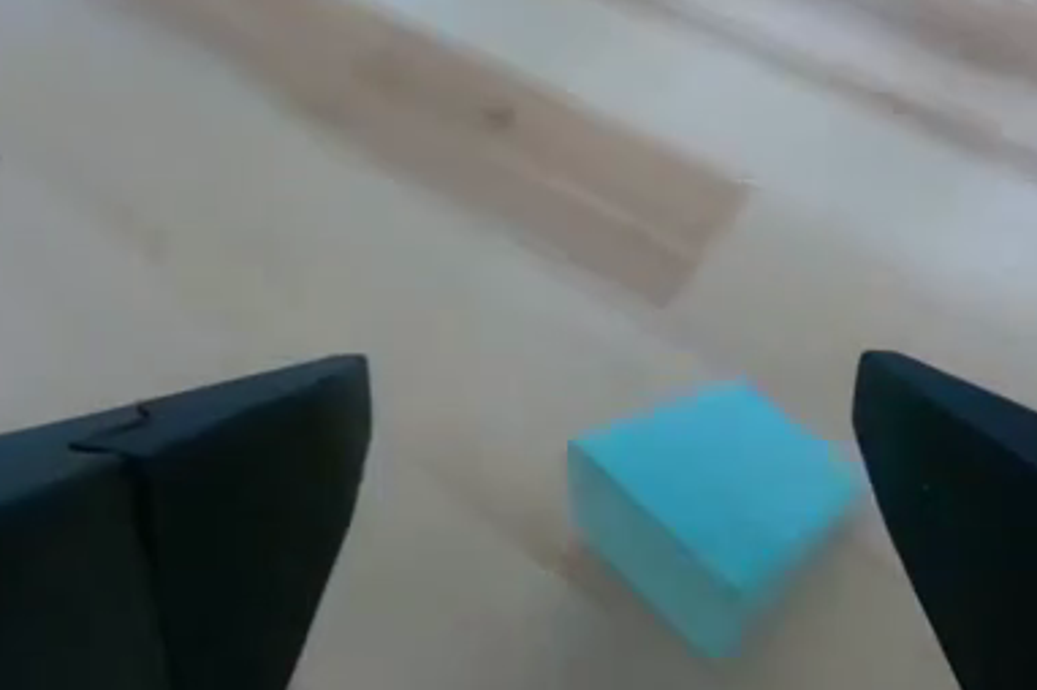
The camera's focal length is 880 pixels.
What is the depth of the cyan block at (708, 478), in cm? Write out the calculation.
True span ≈ 3.6 cm
Edge pixels: (627, 579), (769, 403)
Span in the image = sqrt((769 - 627)^2 + (579 - 403)^2) = 226 px
Distance = focal length * true span / span in the image = 880 * 3.6 / 226 = 14.0 cm
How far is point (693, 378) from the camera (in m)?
0.17
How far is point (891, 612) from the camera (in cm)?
13.8
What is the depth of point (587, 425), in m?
0.16
